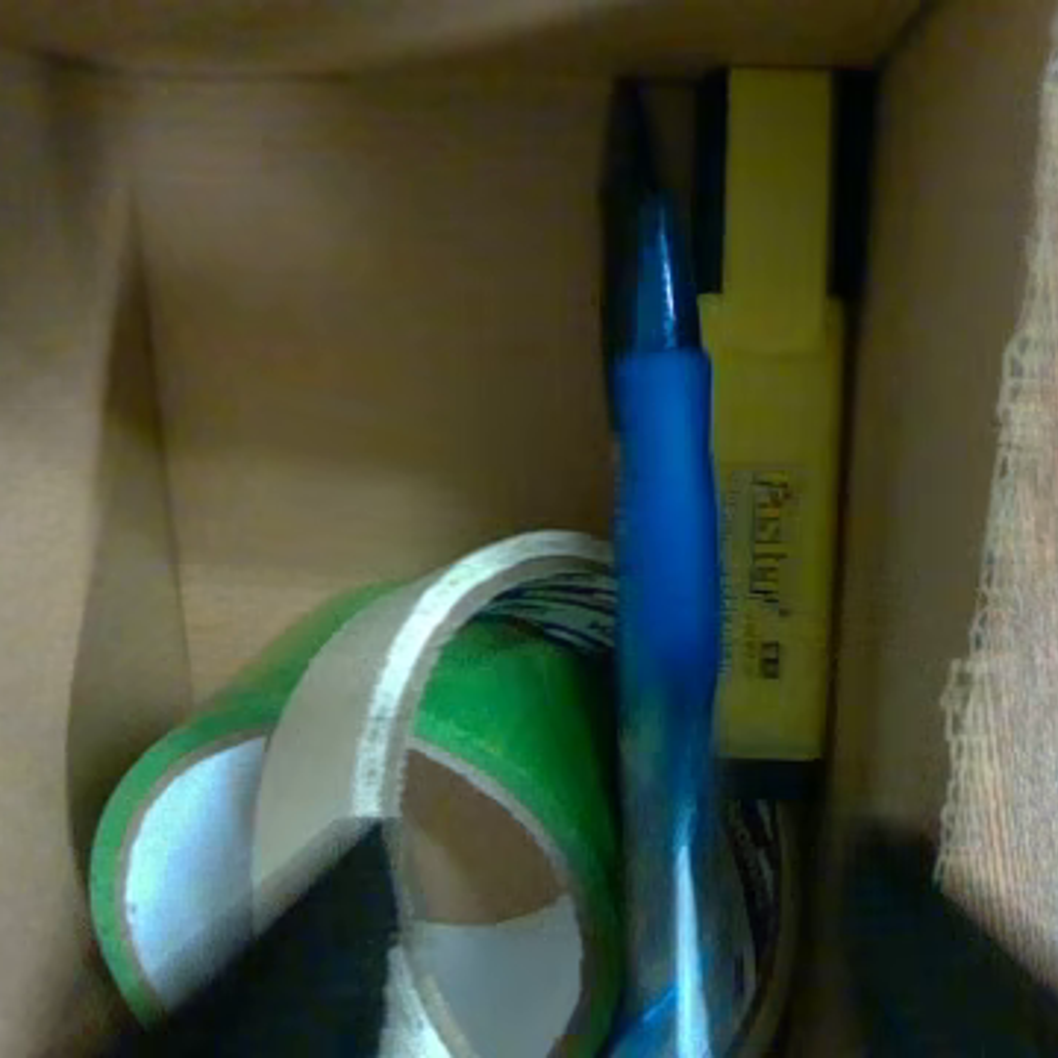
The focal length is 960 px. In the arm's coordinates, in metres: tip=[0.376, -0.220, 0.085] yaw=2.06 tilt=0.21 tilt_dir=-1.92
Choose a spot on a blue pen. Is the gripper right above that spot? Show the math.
Blue pen: pixel (680, 900)
Where the gripper would land: (676, 676)
Gap right in the picture ≈ 0.002 m
Gap up in the picture ≈ -0.030 m
Picture right, in the arm's axes = (cos(yaw), sin(yaw)) = (cos(2.06), sin(2.06)) = (-0.470, 0.883)
Picture up, in the arm's axes = (-sin(yaw), cos(yaw)) = (-0.883, -0.470)
Move = gap right × picture right + gap up × picture up = 0.002 × (-0.470, 0.883) + (-0.030) × (-0.883, -0.470) = (0.026, 0.016) m
Target = tip + move = (0.376, -0.220) + (0.026, 0.016) = (0.402, -0.204) m
Length of the move = √(0.026² + 0.016²) = 0.031 m
Lined up (within 0.02 m)? 0.031 ≥ 0.02, so no
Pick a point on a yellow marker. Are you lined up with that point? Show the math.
Yellow marker: pixel (771, 318)
Where the gripper would land: (676, 676)
Gap right in the picture ≈ 0.011 m
Gap up in the picture ≈ 0.048 m
Picture right, in the arm's axes = (cos(yaw), sin(yaw)) = (cos(2.06), sin(2.06)) = (-0.470, 0.883)
Picture up, in the arm's axes = (-sin(yaw), cos(yaw)) = (-0.883, -0.470)
Move = gap right × picture right + gap up × picture up = 0.011 × (-0.470, 0.883) + 0.048 × (-0.883, -0.470) = (-0.048, -0.013) m
Target = tip + move = (0.376, -0.220) + (-0.048, -0.013) = (0.328, -0.233) m
Length of the move = √((-0.048)² + (-0.013)²) = 0.050 m
Lined up (within 0.02 m)? 0.050 ≥ 0.02, so no
